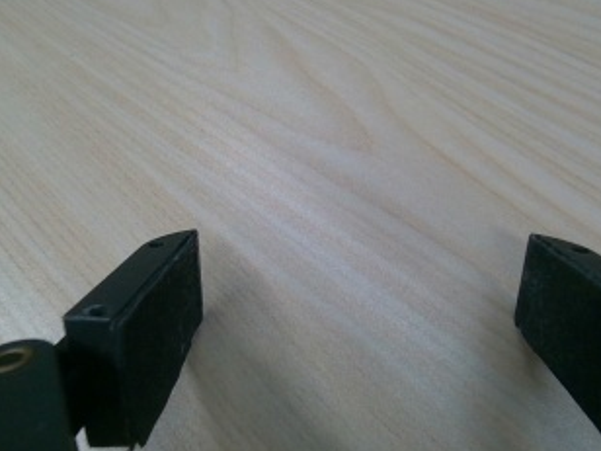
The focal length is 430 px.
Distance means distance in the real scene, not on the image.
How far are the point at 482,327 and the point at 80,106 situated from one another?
0.139m

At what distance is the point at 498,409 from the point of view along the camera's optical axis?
0.306 ft

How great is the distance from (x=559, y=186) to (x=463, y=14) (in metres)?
0.081

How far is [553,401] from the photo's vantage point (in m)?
0.093

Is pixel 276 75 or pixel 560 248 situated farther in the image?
pixel 276 75

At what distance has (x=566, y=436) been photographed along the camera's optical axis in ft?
0.295

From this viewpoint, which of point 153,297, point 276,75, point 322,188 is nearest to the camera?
point 153,297

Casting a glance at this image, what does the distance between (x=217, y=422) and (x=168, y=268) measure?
4.2 cm

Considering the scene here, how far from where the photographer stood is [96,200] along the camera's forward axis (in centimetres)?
12.4

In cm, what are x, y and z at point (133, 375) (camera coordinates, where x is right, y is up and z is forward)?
(-2.4, -2.2, 6.3)

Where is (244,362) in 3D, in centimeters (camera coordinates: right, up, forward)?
(-1.3, -3.2, 10.1)

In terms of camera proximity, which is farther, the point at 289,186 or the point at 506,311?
the point at 289,186

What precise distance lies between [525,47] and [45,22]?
0.180 meters

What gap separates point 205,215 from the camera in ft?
0.394

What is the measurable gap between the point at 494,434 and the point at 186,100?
0.129 metres

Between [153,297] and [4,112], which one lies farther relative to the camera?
[4,112]

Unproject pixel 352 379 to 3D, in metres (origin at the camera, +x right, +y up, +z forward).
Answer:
(0.012, -0.036, 0.098)

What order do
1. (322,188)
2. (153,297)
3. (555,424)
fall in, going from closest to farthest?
(153,297), (555,424), (322,188)

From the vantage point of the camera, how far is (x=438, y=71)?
0.146m

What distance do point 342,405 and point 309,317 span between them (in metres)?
0.022

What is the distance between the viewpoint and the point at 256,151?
0.131 meters

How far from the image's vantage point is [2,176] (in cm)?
12.9

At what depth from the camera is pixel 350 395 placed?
9.6 centimetres
